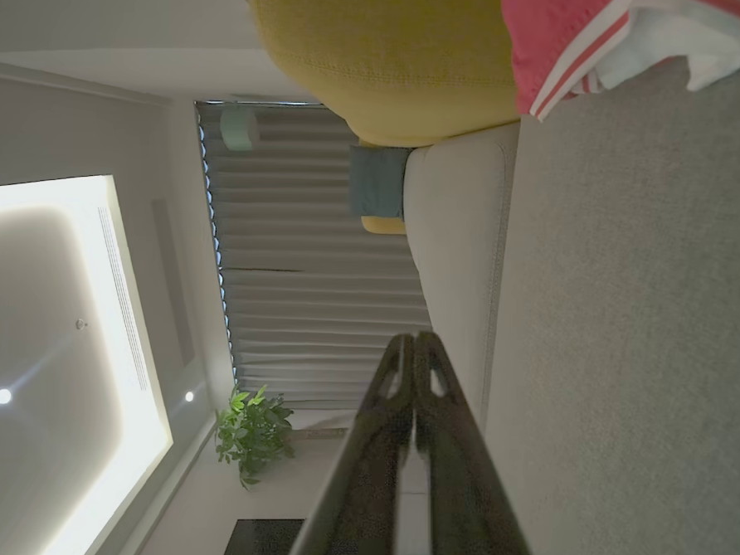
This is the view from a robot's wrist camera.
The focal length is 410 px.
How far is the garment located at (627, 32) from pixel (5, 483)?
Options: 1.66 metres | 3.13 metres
3.13 metres
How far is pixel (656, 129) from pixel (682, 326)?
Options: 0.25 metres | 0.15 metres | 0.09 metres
0.09 metres
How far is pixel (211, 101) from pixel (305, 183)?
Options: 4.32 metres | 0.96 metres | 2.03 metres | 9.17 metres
0.96 metres
